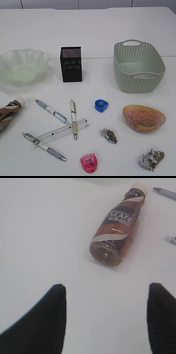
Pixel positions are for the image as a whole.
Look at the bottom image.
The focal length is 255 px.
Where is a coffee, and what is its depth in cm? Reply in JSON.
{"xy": [117, 228], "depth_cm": 38.4}
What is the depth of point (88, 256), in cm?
42.4
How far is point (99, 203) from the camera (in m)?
0.50
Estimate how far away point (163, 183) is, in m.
0.53
